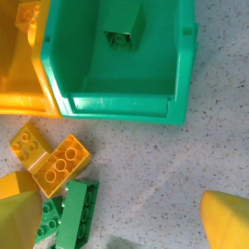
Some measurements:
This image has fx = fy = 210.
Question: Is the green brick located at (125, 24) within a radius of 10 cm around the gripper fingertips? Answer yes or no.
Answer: no

